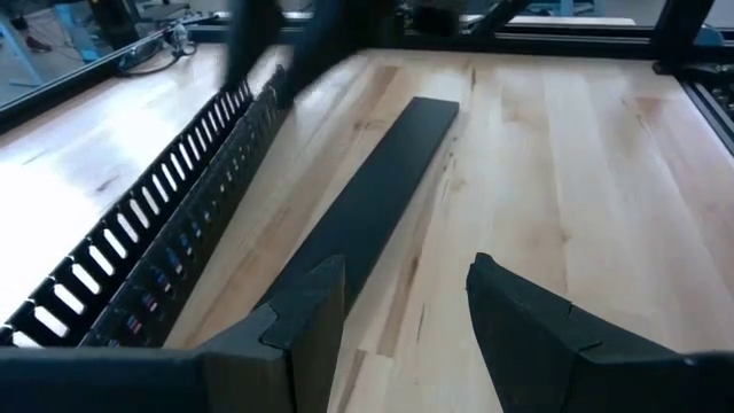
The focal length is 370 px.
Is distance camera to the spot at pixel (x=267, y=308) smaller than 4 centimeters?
No
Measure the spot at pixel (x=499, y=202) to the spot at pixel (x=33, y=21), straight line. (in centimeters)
Around 474.0 centimeters
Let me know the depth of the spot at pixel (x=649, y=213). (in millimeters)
Around 264 millimeters
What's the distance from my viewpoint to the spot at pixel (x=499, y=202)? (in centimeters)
Around 28.3 centimeters
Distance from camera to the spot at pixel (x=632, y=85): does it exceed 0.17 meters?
Yes
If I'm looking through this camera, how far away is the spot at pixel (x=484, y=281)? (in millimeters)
Around 90 millimeters
